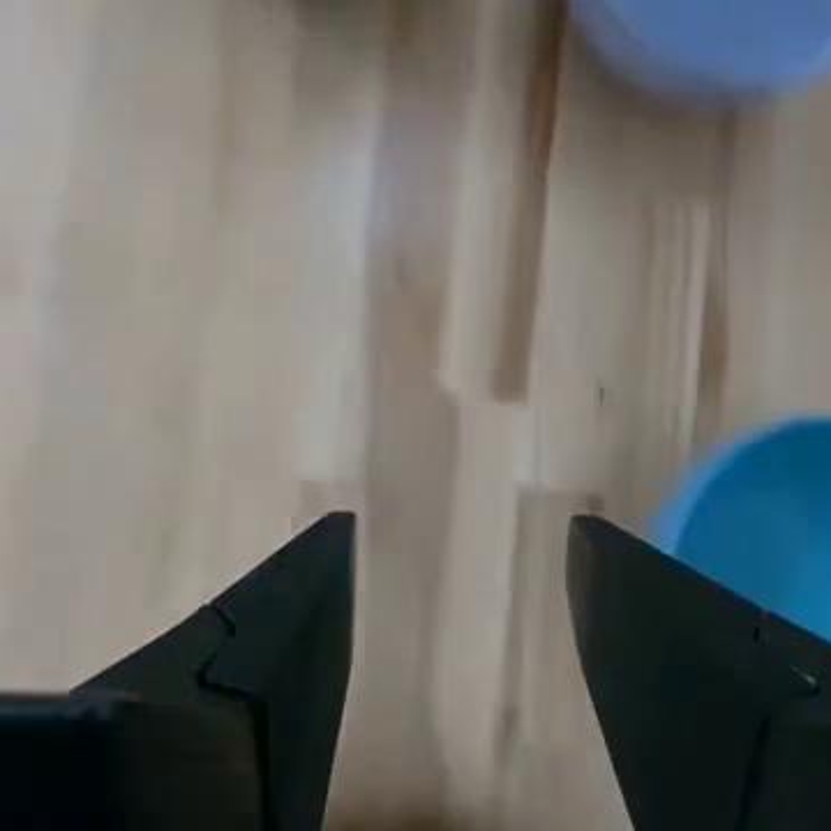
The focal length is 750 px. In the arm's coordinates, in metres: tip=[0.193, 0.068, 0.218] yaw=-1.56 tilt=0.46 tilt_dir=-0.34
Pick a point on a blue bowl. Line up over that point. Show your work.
Blue bowl: at (813, 518)
Where the gripper would land: (345, 507)
Gap right in the picture ≈ 0.222 m
Gap up in the picture ≈ -0.007 m
Picture right, in the arm's axes = (cos(yaw), sin(yaw)) = (cos(-1.56), sin(-1.56)) = (0.011, -1.000)
Picture up, in the arm's axes = (-sin(yaw), cos(yaw)) = (1.000, 0.011)
Move = gap right × picture right + gap up × picture up = 0.222 × (0.011, -1.000) + (-0.007) × (1.000, 0.011) = (-0.005, -0.222) m
New position = tip + move = (0.193, 0.068) + (-0.005, -0.222) = (0.188, -0.154) m
Distance to move = √((-0.005)² + (-0.222)²) = 0.222 m
Lined up already (within 0.02 m)? 0.222 ≥ 0.02, so no
